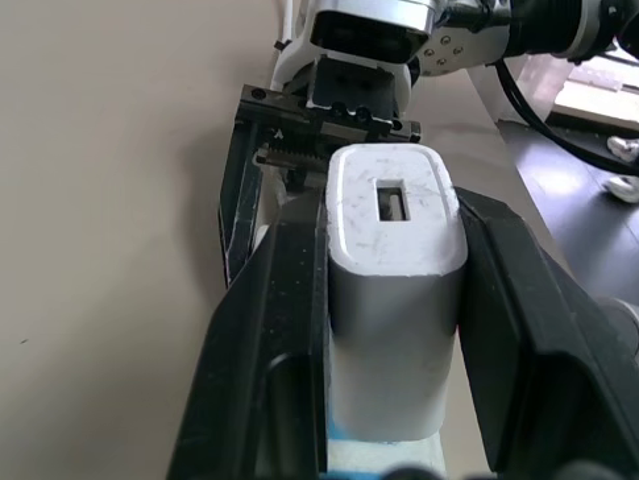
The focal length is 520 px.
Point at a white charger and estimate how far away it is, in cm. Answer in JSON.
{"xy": [390, 298], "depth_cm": 8.0}
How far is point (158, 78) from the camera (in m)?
0.303
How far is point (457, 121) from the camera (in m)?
0.357
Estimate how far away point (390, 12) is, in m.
0.171
